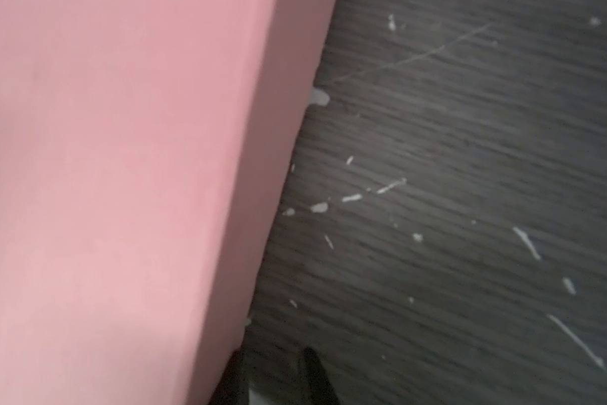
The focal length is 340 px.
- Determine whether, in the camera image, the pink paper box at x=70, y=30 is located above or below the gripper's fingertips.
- Above.
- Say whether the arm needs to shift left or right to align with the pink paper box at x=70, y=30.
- Left.
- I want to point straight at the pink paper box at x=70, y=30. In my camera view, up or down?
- Up.
